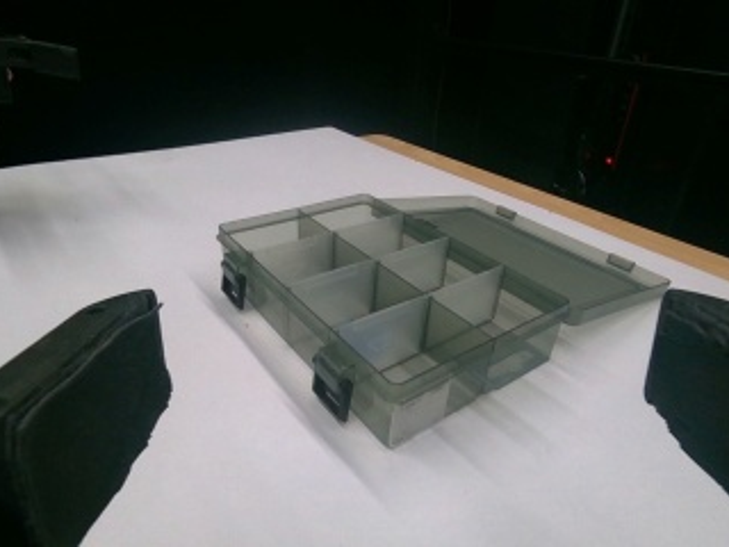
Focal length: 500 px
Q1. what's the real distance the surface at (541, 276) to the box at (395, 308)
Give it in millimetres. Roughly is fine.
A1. 163mm

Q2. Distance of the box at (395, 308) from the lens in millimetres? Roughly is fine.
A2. 262mm

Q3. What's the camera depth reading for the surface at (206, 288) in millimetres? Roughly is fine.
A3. 350mm

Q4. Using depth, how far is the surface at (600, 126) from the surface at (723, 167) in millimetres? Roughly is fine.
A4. 422mm

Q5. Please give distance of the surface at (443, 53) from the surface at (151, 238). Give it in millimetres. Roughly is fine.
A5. 1178mm

